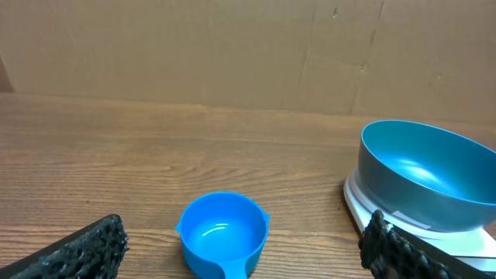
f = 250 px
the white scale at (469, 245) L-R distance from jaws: 25 cm to the right
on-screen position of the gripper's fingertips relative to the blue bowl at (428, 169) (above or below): below
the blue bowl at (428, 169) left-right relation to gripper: right
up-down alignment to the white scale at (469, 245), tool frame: 16 cm down
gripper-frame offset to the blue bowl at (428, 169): 26 cm to the right, then 12 cm down, then 23 cm forward
